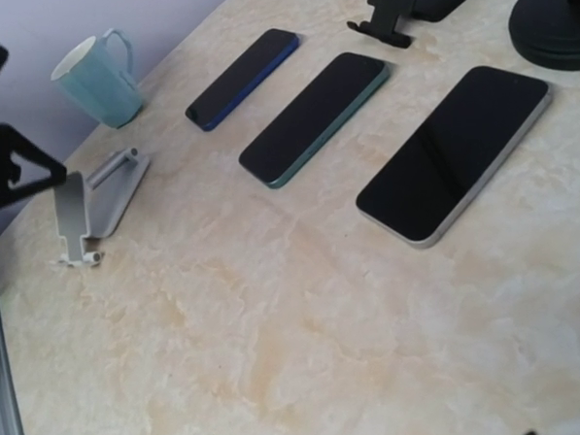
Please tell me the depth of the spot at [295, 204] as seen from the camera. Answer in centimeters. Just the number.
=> 38.0
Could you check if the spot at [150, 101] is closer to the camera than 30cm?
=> no
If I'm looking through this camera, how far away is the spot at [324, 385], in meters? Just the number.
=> 0.277
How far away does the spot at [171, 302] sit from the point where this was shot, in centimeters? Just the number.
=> 39.0
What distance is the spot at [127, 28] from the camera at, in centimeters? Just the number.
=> 72.4
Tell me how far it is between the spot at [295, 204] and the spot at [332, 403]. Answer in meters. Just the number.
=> 0.161
